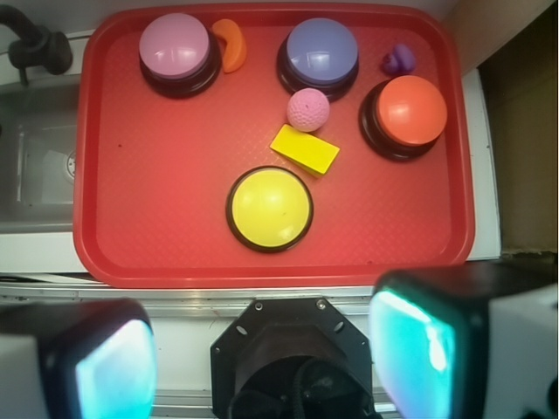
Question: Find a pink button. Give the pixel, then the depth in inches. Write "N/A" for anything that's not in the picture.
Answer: (175,45), 11 inches

